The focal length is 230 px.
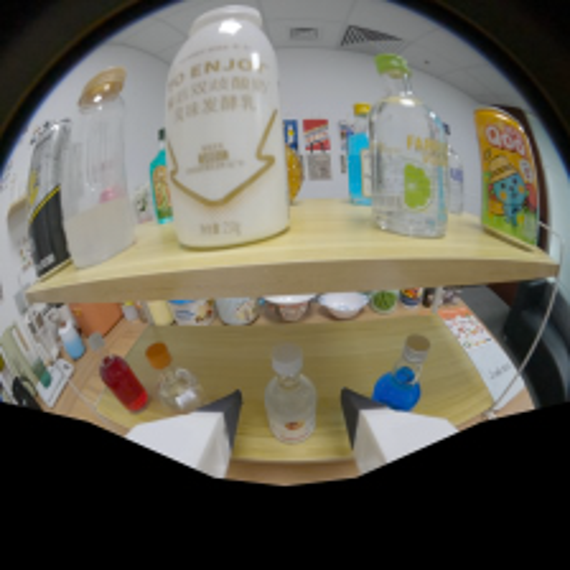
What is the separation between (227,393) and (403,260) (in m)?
0.217

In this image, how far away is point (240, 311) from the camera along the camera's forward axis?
543 millimetres

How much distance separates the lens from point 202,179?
6.5 cm

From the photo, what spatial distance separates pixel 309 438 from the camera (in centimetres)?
15.9

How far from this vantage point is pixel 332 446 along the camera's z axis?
5.88 inches

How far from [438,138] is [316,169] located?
5.959ft

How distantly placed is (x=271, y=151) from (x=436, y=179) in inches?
2.59

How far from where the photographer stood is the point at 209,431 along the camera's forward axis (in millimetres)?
75

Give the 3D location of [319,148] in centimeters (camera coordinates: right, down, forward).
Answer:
(27.7, -112.0, 154.2)

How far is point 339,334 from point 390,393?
153 millimetres

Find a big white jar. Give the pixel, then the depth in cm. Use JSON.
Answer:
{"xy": [227, 128], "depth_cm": 5.8}

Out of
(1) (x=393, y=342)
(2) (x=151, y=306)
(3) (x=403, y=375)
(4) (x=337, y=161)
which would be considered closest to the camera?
(3) (x=403, y=375)

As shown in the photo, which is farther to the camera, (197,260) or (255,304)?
(255,304)

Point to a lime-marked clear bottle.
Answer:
[408,153]

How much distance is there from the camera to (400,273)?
62 millimetres

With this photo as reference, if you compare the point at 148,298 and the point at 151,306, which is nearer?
the point at 148,298

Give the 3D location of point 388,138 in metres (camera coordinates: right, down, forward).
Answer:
(0.041, -0.059, 0.067)

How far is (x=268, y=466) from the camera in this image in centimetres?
24.9

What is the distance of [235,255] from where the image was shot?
7.2 cm
